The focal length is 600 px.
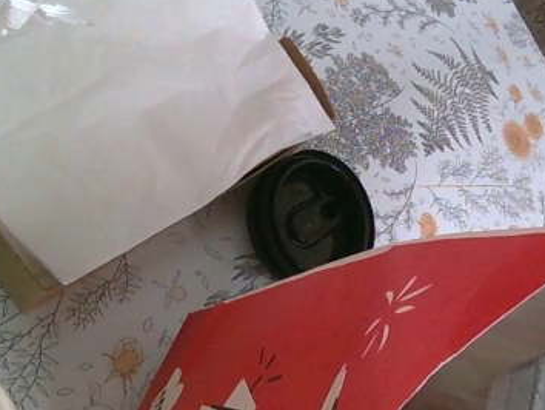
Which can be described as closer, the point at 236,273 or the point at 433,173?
the point at 236,273

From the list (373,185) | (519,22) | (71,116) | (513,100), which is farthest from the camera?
(519,22)

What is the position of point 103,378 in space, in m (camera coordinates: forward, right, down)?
(0.327, -0.089, 0.092)

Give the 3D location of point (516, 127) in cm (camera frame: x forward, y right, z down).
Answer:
(59.0, 24.8, -8.0)

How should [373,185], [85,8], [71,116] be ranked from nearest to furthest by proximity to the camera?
[71,116], [85,8], [373,185]

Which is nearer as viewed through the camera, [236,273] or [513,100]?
[236,273]

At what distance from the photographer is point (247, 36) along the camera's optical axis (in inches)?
15.23

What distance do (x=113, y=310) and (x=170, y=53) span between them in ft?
0.487

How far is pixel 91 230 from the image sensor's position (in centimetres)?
29.6

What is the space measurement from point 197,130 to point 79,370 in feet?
0.466

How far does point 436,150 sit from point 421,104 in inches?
1.74

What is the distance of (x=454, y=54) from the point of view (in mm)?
576

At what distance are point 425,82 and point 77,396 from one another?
386 millimetres

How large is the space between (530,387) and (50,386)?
0.813 feet

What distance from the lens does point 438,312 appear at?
0.366 feet

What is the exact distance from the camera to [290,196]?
0.396 meters

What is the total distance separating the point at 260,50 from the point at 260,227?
11.1 cm

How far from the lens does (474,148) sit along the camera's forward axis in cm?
54.5

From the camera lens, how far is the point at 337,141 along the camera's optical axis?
46.4cm

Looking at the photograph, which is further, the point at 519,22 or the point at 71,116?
the point at 519,22

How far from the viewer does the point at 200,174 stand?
32.9 centimetres

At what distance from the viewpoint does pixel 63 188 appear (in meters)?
0.304

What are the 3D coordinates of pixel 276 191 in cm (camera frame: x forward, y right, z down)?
(37.2, 0.3, -0.8)
